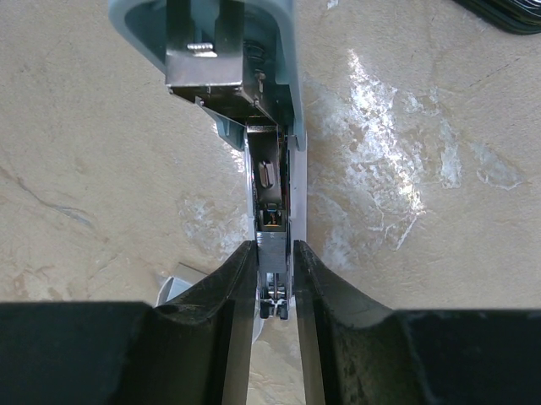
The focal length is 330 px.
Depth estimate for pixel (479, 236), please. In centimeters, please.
16.9 cm
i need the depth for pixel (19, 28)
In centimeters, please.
15.4 cm
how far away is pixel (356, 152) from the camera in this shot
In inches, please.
6.3 in
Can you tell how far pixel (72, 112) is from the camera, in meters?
0.167 m
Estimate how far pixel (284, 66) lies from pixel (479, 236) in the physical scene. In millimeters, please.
148 mm
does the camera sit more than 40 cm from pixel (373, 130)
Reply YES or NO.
NO
